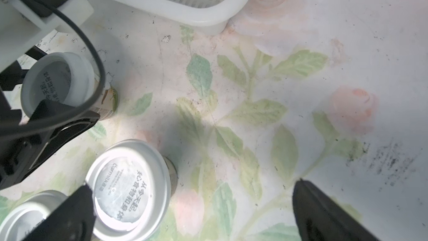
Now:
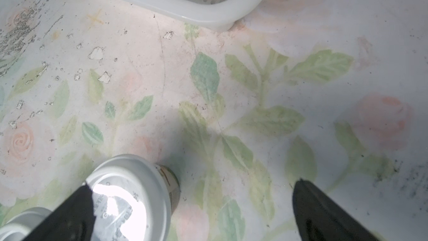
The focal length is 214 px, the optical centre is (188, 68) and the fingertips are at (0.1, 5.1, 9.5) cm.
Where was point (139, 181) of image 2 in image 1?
[144, 160]
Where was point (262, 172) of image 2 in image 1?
[251, 157]
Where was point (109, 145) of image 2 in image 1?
[112, 139]
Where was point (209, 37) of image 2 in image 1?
[203, 40]
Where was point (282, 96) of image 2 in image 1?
[267, 90]
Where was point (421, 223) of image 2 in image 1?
[386, 194]
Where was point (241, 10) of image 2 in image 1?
[230, 12]
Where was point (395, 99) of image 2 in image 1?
[363, 91]
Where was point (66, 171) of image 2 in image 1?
[71, 164]
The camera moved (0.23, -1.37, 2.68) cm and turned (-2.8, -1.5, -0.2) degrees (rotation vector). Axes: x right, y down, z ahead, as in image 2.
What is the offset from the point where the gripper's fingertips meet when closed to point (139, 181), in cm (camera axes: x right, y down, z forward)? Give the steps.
Same point in image 1: (144, 160)
Lens distortion: small
Corrected for the turn = (144, 160) rotated by (2.8, 1.5, 0.2) degrees = (150, 147)
Disparity in y = 147 - 181 = -34 px
Pixels from centre = 147 - 68 = 79 px
Depth = (focal length * move down - pixels from centre * move ahead) / disparity = (214 * (-1.37) - 79 * 2.68) / (-34) = (-293.18 - 211.72) / (-34) = -504.9 / (-34) = 14.8 cm
Right of the camera ~ -3.4 cm
Down from the camera ~ 7.3 cm
Offset = (right, down, depth) - fingertips = (-3.4, 7.3, 14.8) - (0.1, 5.1, 9.5) = (-3.5, 2.2, 5.3) cm
If I closed now, would that point be between the fingertips? no
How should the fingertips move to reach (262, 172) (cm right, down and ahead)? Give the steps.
Same point in image 1: (251, 157)
Lens distortion: small
Corrected for the turn = (251, 157) rotated by (2.8, 1.5, 0.2) degrees = (256, 146)
Disparity in y = 146 - 172 = -26 px
Pixels from centre = 146 - 68 = 78 px
Depth = (focal length * move down - pixels from centre * move ahead) / disparity = (214 * (-1.37) - 78 * 2.68) / (-26) = (-293.18 - 209.04) / (-26) = -502.22 / (-26) = 19.3 cm
Right of the camera ~ 6.7 cm
Down from the camera ~ 8.7 cm
Offset = (right, down, depth) - fingertips = (6.7, 8.7, 19.3) - (0.1, 5.1, 9.5) = (6.6, 3.6, 9.8) cm
If I closed now, would that point be between the fingertips? no
